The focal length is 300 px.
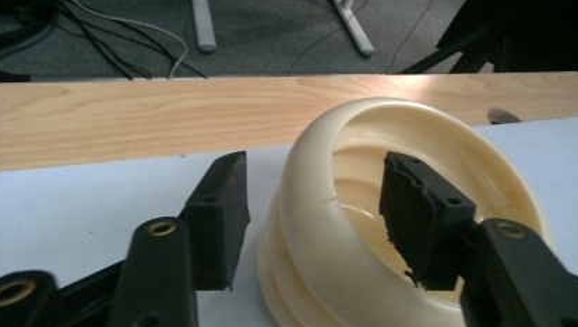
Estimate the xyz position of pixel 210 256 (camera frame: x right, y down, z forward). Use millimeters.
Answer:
(-20, 24, 78)

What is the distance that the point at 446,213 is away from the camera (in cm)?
7.0

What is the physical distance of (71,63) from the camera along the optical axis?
1.072m

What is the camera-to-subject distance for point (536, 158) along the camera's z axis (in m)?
0.286

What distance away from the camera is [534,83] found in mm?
410

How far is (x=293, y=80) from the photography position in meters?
0.306

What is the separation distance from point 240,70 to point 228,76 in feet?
0.196

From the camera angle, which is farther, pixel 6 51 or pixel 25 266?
pixel 6 51

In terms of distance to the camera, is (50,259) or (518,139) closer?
(50,259)

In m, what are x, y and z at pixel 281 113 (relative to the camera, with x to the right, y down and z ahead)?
(-0.007, -0.045, 0.276)

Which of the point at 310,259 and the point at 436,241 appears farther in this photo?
the point at 310,259

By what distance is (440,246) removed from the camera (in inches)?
2.84

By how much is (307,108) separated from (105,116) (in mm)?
170

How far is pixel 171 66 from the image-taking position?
116.6 centimetres

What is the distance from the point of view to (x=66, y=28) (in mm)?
1157

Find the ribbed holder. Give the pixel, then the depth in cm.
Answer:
(310, 228), 9.5 cm

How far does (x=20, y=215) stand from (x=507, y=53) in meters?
1.555

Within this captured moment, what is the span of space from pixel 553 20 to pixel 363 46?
68.3 centimetres
